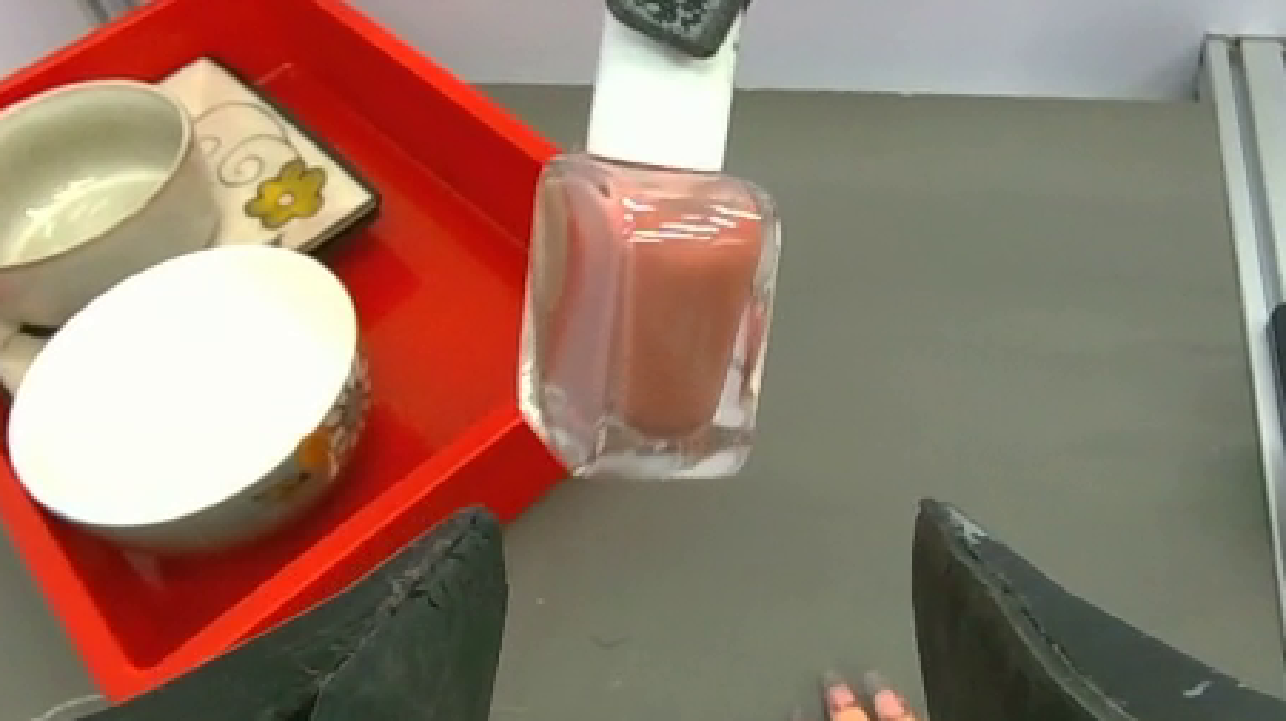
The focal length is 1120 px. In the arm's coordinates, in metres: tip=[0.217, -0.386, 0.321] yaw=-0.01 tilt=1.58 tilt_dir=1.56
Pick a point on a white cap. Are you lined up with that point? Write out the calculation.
White cap: pixel (660, 126)
Spot straight below the gripper: (703, 532)
Gap right in the picture ≈ 0.003 m
Gap up in the picture ≈ 0.018 m
Picture right, in the arm's axes = (cos(yaw), sin(yaw)) = (cos(-0.01), sin(-0.01)) = (1.000, -0.010)
Picture up, in the arm's axes = (-sin(yaw), cos(yaw)) = (0.010, 1.000)
Move = gap right * picture right + gap up * picture up = 0.003 * (1.000, -0.010) + 0.018 * (0.010, 1.000) = (0.003, 0.018) m
Target = tip + move = (0.217, -0.386) + (0.003, 0.018) = (0.220, -0.368) m
Distance to move = sqrt(0.003^2 + 0.018^2) = 0.018 m
Lined up (within 0.02 m)? 0.018 < 0.02, so yes
